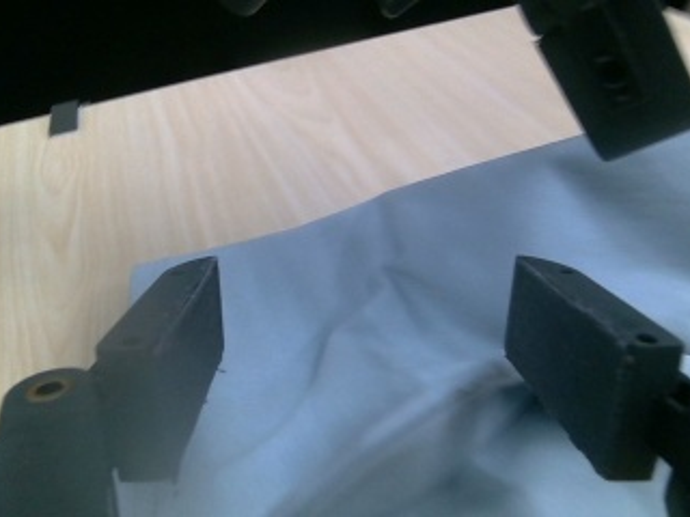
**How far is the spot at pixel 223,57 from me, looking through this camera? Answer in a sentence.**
The depth of the spot at pixel 223,57 is 1245 mm.

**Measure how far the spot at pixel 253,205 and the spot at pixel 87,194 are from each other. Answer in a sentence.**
The real-world distance between the spot at pixel 253,205 and the spot at pixel 87,194 is approximately 109 mm.

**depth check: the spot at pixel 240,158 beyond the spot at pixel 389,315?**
yes

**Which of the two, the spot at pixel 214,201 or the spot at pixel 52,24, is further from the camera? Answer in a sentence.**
Given the spot at pixel 214,201 and the spot at pixel 52,24, the farther one from the lens is the spot at pixel 52,24.

